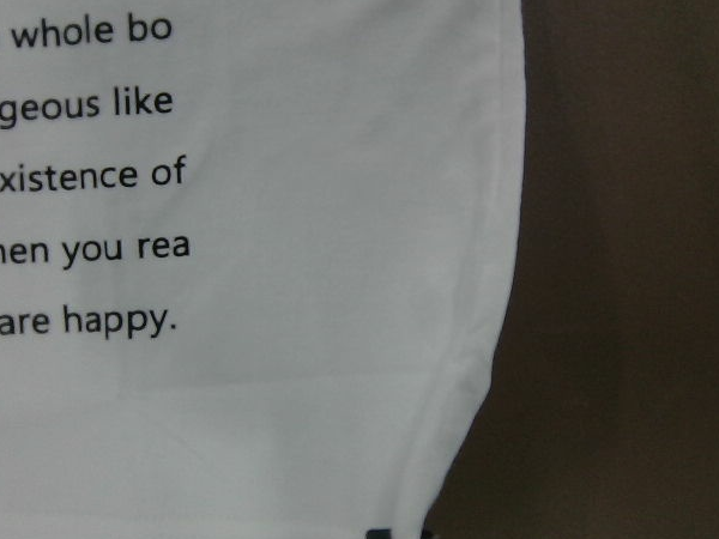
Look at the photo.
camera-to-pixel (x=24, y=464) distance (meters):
0.166
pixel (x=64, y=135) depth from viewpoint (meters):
0.163
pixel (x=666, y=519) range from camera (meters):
0.167
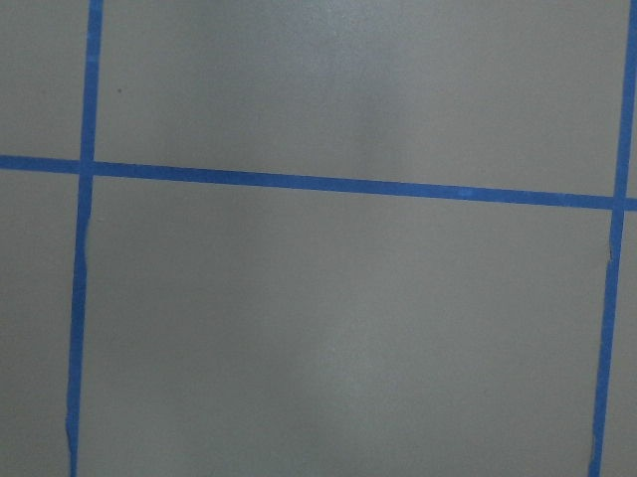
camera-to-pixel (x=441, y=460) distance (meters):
0.354
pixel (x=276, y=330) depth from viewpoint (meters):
0.343
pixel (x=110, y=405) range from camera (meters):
0.339
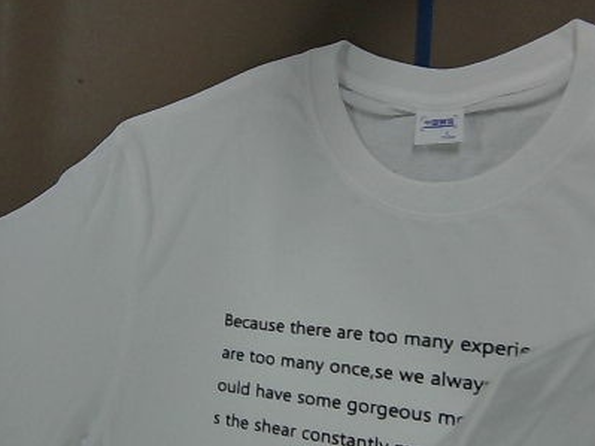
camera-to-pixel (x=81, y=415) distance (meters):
0.520
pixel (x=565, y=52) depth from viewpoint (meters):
0.423
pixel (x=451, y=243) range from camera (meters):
0.434
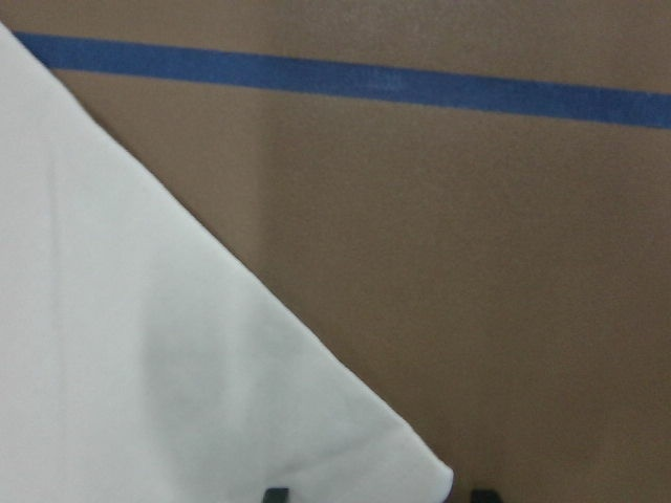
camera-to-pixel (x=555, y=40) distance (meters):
0.142
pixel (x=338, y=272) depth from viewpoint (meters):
0.146
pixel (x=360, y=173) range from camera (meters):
0.145
